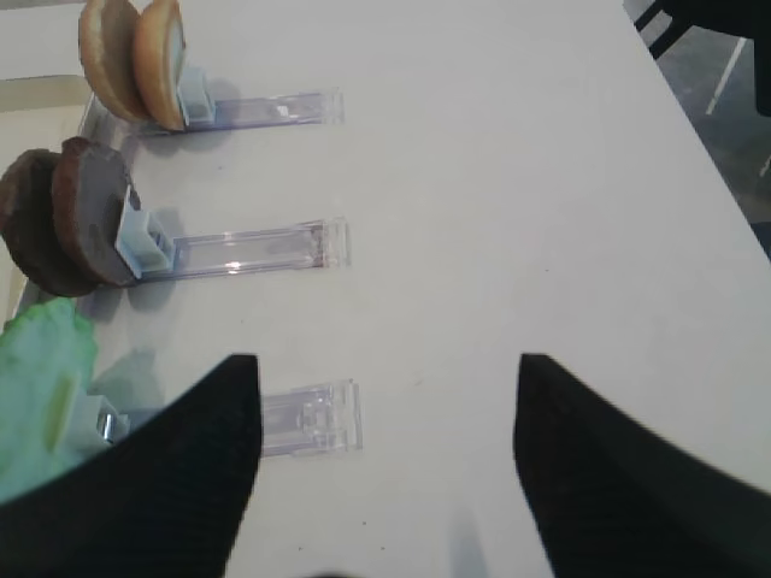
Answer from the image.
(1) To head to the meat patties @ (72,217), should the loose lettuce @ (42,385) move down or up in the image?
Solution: up
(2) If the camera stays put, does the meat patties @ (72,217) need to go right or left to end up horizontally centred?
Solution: right
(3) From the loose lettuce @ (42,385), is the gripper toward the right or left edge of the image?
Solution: right
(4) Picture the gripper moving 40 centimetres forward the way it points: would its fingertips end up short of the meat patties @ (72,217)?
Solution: nope
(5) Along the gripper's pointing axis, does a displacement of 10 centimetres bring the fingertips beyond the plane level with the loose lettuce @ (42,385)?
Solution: nope
